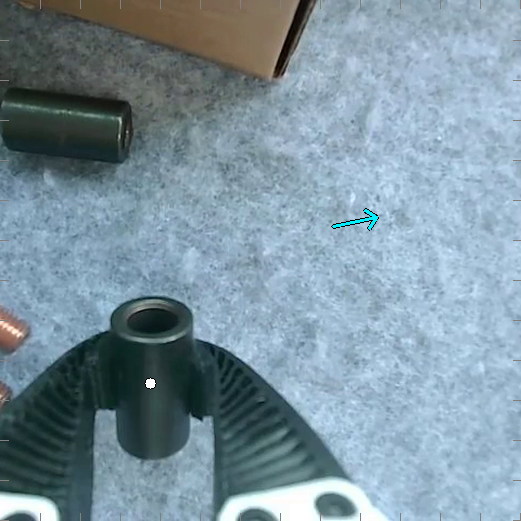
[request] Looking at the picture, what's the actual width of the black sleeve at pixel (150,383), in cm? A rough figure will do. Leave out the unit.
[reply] 2
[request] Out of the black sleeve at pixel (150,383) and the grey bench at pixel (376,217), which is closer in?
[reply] black sleeve
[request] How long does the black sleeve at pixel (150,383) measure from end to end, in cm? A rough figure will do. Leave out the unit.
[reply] 4
